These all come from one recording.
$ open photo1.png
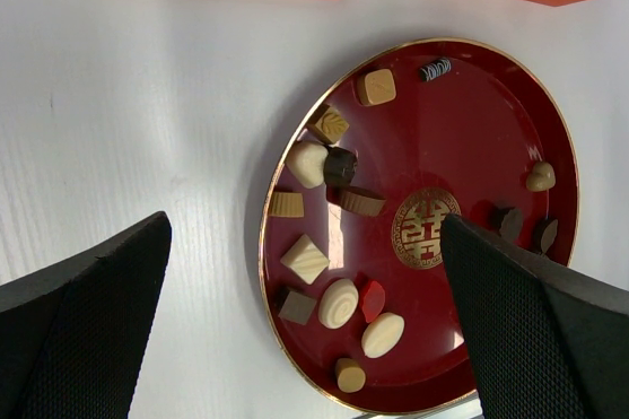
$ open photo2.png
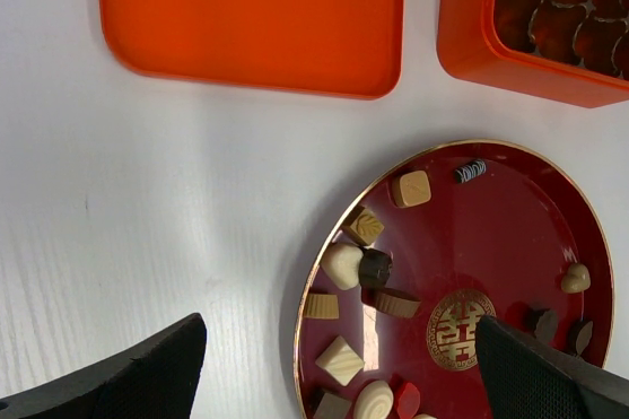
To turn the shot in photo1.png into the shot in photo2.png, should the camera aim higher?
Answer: Yes.
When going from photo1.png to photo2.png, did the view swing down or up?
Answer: Up.
